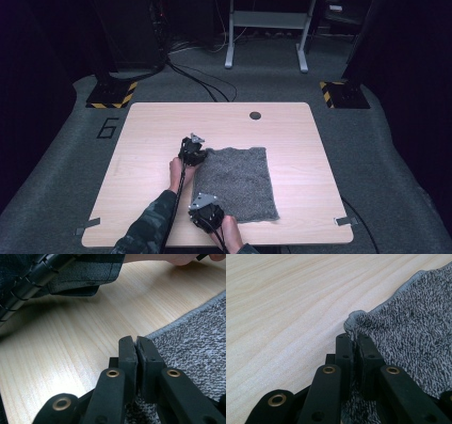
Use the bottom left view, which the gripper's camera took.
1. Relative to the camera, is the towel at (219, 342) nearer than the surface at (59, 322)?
yes
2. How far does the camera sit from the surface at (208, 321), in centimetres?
I'd say 12.6cm.
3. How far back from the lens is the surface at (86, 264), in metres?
Estimated at 0.109m.
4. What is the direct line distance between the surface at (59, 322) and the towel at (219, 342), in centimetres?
Best guess: 13.3cm.
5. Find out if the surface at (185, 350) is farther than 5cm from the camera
yes
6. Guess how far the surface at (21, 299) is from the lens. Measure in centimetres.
Depth: 10.5cm.
